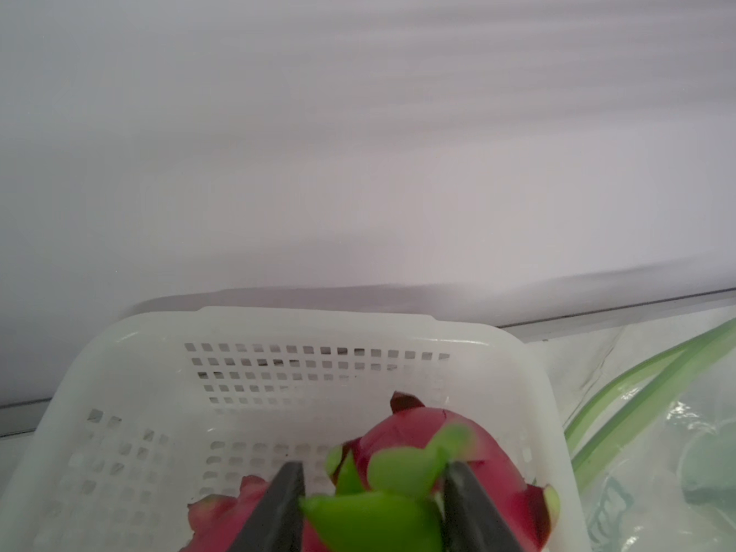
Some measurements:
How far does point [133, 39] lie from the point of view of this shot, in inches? Looks like 5.2 in.
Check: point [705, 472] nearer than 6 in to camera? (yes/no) no
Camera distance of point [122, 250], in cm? Close to 20.8 cm.
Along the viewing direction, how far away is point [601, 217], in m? Somewhere near 0.247 m.
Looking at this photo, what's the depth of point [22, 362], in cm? That's 27.5 cm.
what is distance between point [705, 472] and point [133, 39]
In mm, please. Close to 421 mm.
